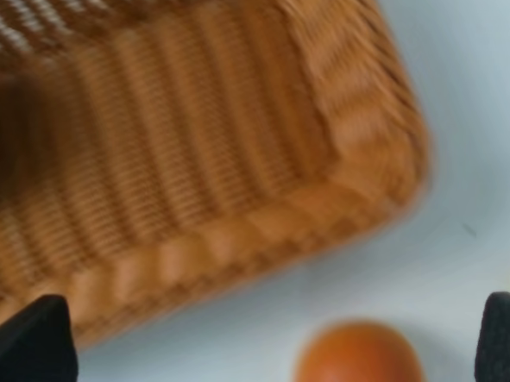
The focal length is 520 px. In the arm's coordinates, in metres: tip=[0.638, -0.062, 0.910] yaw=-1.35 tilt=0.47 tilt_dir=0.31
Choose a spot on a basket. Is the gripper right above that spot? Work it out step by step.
Basket: pixel (202, 128)
Going straight down, the gripper lands at: (264, 257)
Gap right in the picture ~ -0.037 m
Gap up in the picture ~ 0.072 m
Picture right, in the arm's axes = (cos(yaw), sin(yaw)) = (cos(-1.35), sin(-1.35)) = (0.219, -0.976)
Picture up, in the arm's axes = (-sin(yaw), cos(yaw)) = (0.976, 0.219)
Move = gap right * picture right + gap up * picture up = -0.037 * (0.219, -0.976) + 0.072 * (0.976, 0.219) = (0.062, 0.052) m
Target = tip + move = (0.638, -0.062) + (0.062, 0.052) = (0.700, -0.010) m
Length of the move = sqrt(0.062**2 + 0.052**2) = 0.081 m
Lined up (within 0.02 m)? 0.081 >= 0.02, so no
